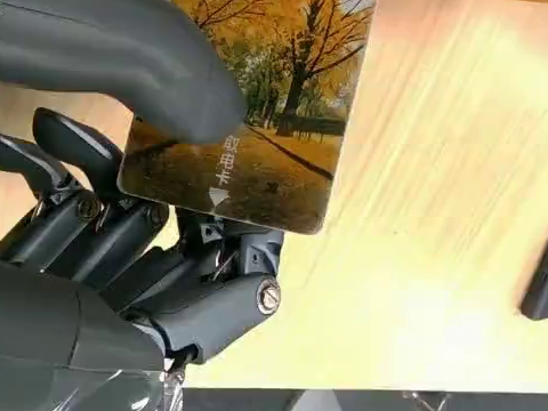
How far is the spot at pixel (264, 376) located from the card near (259, 78), in mm? Answer in JSON.
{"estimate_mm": 230}
Between the spot at pixel (508, 264) and the spot at pixel (525, 218), how far is it, in mm? Answer in JSON.
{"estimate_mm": 39}
How much is the distance from the spot at pixel (530, 167) to the spot at pixel (454, 179), in mm? Answer in JSON.
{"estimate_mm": 73}
